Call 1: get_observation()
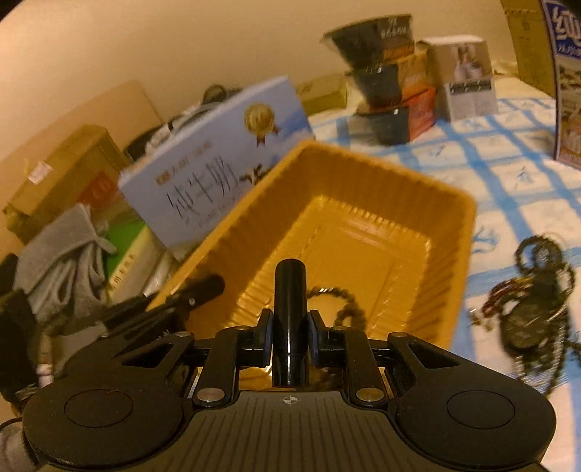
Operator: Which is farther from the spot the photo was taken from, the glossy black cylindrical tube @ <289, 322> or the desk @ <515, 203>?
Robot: the desk
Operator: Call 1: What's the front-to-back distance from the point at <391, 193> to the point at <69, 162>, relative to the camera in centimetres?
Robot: approximately 27.3 cm
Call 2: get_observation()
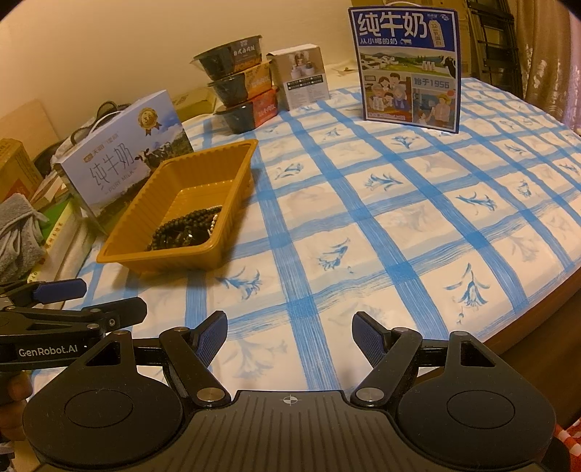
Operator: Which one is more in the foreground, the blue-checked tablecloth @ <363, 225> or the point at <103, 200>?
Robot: the blue-checked tablecloth @ <363, 225>
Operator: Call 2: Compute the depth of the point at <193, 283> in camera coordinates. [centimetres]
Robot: approximately 33.4 cm
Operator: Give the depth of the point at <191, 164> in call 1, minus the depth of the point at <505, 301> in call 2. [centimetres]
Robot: 9.3 cm
